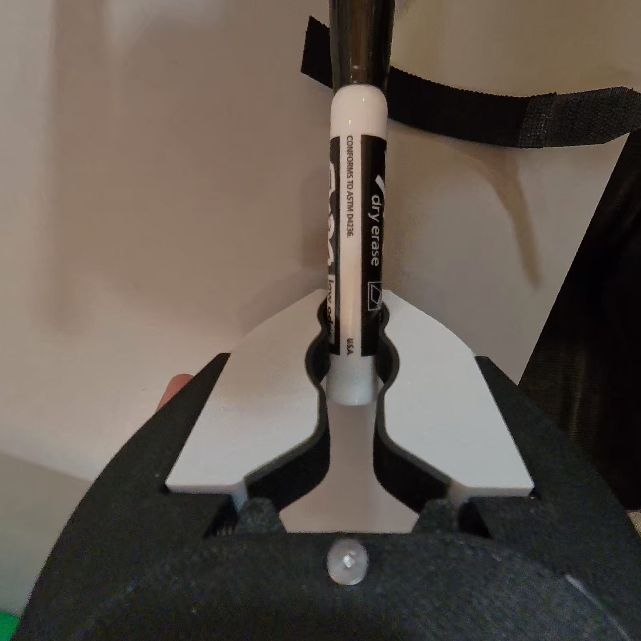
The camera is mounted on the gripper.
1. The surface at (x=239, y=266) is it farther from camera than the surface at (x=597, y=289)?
No
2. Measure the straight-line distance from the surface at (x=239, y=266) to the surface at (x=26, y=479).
distance from the surface at (x=239, y=266) to the surface at (x=26, y=479) is roughly 15.4 cm
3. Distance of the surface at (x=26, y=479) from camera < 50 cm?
Yes
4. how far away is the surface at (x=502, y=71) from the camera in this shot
The surface at (x=502, y=71) is at a depth of 15.8 cm.
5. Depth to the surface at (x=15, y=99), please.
The camera is separated from the surface at (x=15, y=99) by 16.2 cm.
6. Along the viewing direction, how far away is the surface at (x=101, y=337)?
The camera depth at the surface at (x=101, y=337) is 18.1 cm.
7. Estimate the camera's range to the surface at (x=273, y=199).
The estimated depth of the surface at (x=273, y=199) from the camera is 16.9 cm.
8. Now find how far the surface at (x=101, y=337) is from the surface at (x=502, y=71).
The surface at (x=502, y=71) and the surface at (x=101, y=337) are 22.9 cm apart.
